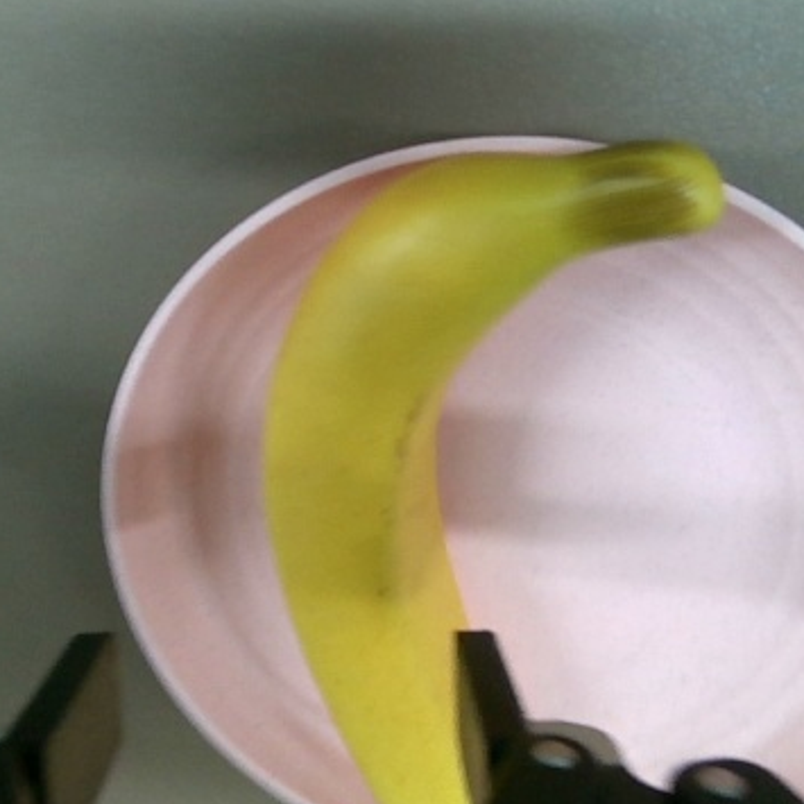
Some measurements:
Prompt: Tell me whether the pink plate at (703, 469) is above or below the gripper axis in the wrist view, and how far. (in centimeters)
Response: 2.7 centimetres up

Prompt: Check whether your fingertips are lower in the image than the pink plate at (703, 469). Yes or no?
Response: yes

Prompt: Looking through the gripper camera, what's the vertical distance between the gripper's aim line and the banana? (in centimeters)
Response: 8.1 centimetres up

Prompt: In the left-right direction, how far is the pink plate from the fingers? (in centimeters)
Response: 9.8 centimetres to the right

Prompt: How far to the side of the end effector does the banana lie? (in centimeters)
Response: 3.3 centimetres to the right

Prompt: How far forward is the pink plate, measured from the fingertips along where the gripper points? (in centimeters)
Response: ~4.8 centimetres

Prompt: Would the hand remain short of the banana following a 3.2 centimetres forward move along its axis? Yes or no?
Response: no

